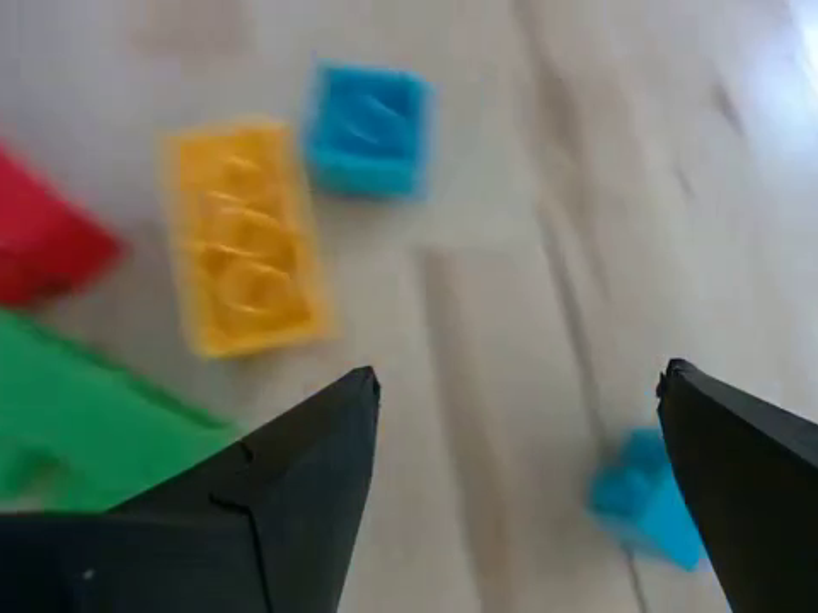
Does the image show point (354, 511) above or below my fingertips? Point (354, 511) appears below the fingertips in the image.
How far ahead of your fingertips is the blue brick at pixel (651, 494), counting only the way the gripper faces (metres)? Roughly 0.015 metres ahead of the tips.
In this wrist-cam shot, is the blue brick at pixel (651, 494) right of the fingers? Yep
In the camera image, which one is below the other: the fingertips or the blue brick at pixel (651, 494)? In the camera image, the blue brick at pixel (651, 494) is below the fingertips.
